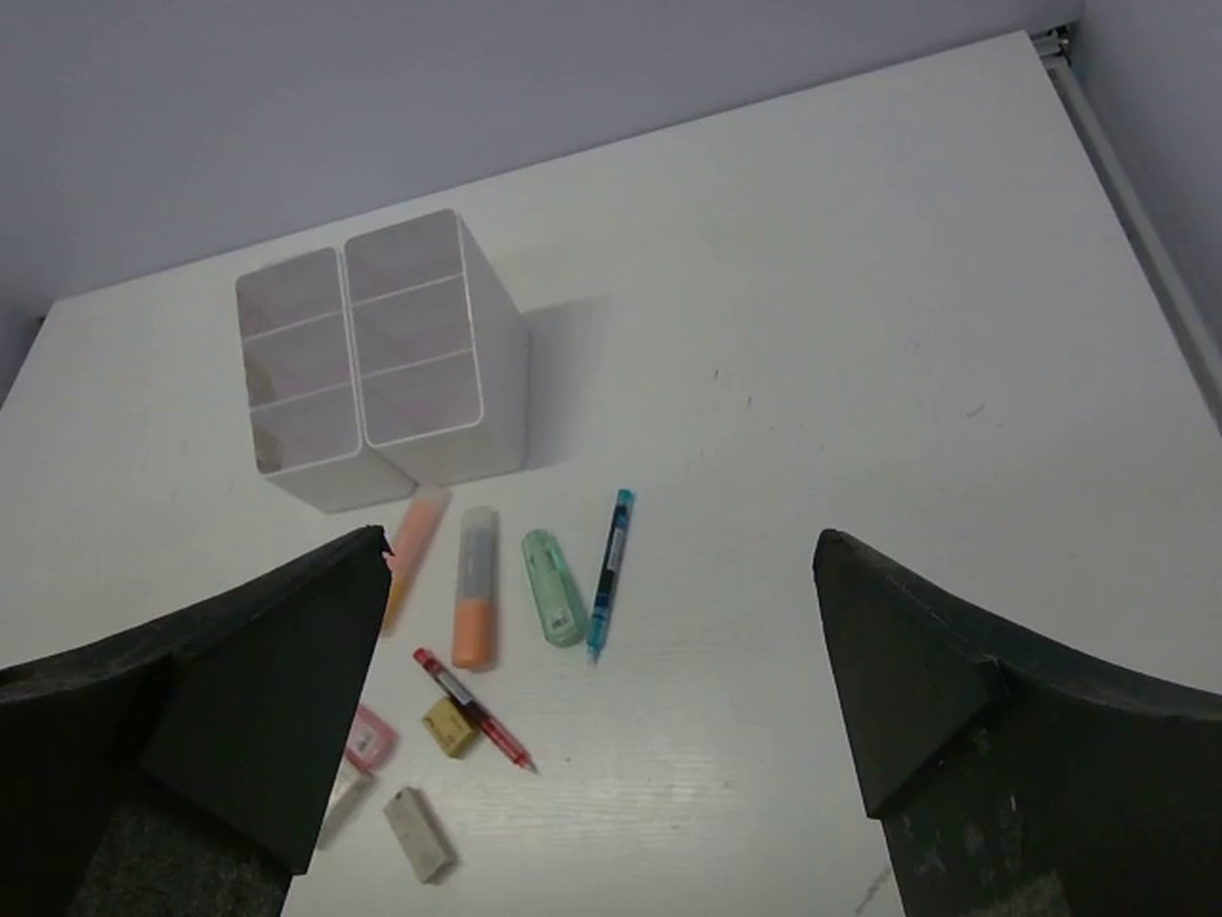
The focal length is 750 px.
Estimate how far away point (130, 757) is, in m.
0.074
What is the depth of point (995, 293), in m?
0.516
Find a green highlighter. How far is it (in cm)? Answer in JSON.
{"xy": [562, 612], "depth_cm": 48.5}
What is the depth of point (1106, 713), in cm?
6.1
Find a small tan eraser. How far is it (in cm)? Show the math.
Location: (422, 841)
Opposite edges: (395, 794), (440, 874)
Size in the image = sqrt((440 - 395)^2 + (874 - 794)^2) = 92 px
Real size ≈ 5.5 cm
Depth = focal length * real size / size in the image = 750 * 5.5 / 92 = 44.8 cm
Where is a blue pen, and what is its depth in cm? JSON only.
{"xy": [613, 554], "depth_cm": 50.1}
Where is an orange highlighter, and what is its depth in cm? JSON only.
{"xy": [472, 648], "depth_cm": 48.8}
